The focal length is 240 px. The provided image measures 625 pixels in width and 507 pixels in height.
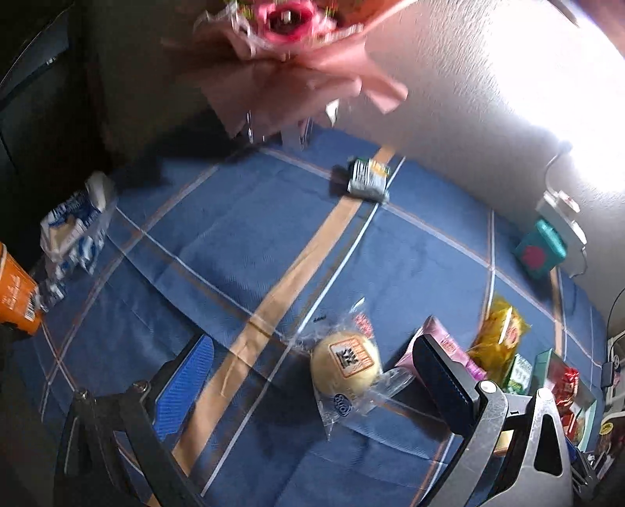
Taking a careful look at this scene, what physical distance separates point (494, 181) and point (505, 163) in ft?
0.147

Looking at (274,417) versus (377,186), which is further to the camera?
(377,186)

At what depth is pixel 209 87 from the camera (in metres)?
0.185

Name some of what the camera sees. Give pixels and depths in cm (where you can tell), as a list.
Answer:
- pink packet (441,335): 19.9 cm
- blue-white bag (74,230)
- orange pack (15,296)
- wrapped round bun (346,360): 16.5 cm

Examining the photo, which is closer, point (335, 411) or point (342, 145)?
point (335, 411)

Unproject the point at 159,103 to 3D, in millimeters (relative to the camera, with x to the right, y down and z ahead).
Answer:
(-327, -356, 348)

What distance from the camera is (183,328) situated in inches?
8.05

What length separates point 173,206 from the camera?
28.1 centimetres

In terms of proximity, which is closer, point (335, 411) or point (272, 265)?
point (335, 411)

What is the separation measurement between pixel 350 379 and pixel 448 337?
0.368 feet

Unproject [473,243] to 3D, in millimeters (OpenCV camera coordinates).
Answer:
(246, -37, 303)

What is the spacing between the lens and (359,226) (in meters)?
0.291

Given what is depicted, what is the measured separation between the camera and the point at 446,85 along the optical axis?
24.8cm

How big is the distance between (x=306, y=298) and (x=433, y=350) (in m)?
0.156

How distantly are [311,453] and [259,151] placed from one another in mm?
408

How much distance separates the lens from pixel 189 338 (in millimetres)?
201

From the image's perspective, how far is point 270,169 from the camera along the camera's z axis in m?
0.332

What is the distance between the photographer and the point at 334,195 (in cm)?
31.5
